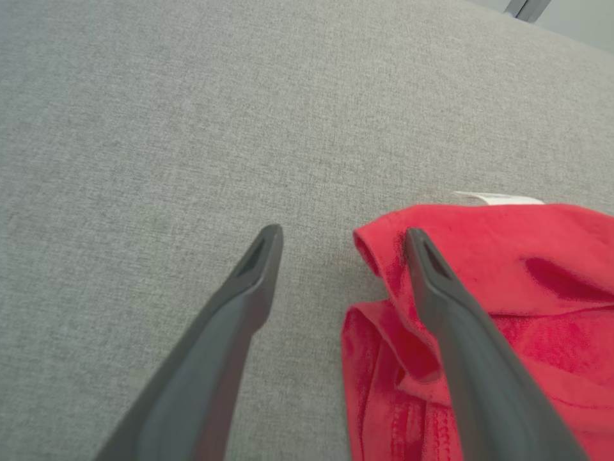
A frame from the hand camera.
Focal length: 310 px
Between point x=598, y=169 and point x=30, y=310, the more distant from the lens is point x=598, y=169.
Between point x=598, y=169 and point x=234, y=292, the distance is 11 inches.
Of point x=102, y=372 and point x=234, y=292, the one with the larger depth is point x=102, y=372.
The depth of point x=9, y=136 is 7 inches.
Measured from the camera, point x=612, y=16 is 21 inches away.
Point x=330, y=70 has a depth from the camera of 8 inches.
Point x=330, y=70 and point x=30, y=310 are 8 inches apart.
